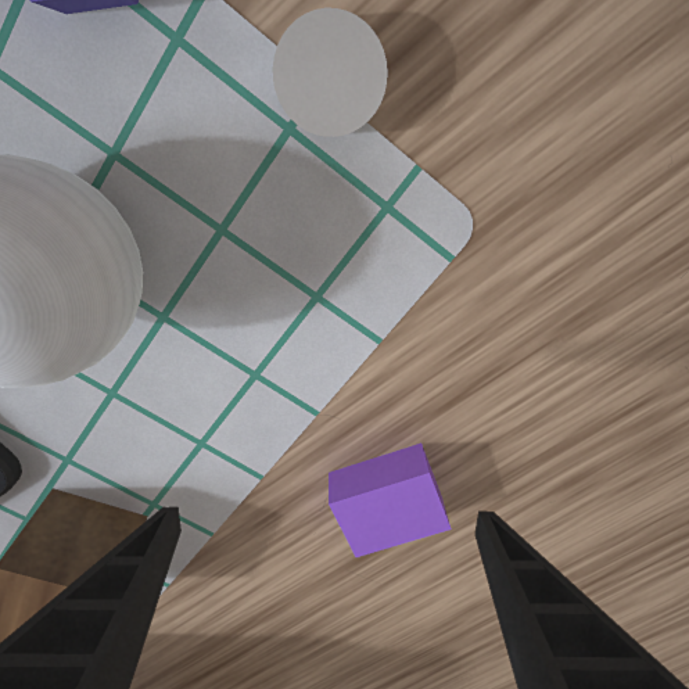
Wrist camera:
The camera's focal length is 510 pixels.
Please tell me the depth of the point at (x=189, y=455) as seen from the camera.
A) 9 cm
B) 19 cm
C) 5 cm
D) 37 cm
B) 19 cm
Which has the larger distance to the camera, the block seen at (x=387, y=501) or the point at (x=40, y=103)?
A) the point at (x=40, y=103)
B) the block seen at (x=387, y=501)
B) the block seen at (x=387, y=501)
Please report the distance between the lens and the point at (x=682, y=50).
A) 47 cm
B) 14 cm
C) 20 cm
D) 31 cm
B) 14 cm
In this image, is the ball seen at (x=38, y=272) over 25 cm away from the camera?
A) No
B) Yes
A) No
